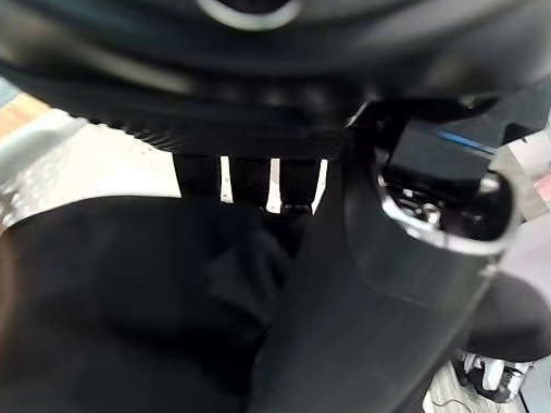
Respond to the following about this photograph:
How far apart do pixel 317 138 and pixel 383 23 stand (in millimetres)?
37

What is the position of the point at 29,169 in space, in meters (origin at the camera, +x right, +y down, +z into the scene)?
(-0.112, -0.017, 0.155)

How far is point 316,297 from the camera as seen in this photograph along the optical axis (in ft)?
0.22

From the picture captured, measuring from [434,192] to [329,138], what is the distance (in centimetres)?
2.6

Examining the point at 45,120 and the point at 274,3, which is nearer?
the point at 274,3

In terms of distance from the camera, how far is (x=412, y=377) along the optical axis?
0.07m

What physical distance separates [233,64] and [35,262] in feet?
0.51

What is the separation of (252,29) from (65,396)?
6.21 inches

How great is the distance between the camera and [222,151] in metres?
0.09

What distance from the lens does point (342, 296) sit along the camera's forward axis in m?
0.06

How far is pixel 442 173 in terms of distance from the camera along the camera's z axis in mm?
60

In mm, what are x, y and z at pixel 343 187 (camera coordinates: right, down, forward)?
(13, -4, 62)

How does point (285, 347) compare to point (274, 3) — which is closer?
point (274, 3)

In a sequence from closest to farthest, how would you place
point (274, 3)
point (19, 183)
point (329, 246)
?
1. point (274, 3)
2. point (329, 246)
3. point (19, 183)

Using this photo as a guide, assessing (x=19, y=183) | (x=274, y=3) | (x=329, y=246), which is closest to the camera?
(x=274, y=3)

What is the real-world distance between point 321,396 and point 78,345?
118 millimetres

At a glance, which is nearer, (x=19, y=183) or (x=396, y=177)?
(x=396, y=177)

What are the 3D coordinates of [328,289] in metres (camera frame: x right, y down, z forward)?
(0.011, 0.017, 0.065)

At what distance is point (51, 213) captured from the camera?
6.48 inches

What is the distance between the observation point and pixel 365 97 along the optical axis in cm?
5.1

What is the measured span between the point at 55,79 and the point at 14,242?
14.1 cm

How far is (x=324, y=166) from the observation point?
5.34 inches

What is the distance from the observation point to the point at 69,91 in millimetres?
56
